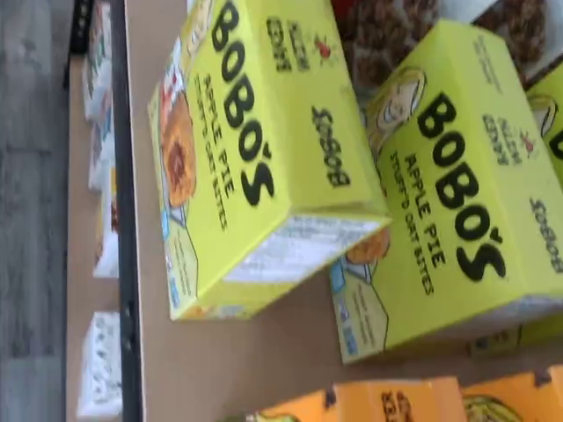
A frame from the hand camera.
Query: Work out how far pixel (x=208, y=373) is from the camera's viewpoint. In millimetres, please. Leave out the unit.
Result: 304
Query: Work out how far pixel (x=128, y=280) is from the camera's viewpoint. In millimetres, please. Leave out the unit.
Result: 334
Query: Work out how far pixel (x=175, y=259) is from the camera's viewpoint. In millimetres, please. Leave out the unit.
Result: 296
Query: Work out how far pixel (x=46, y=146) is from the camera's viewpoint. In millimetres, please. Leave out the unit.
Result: 1089
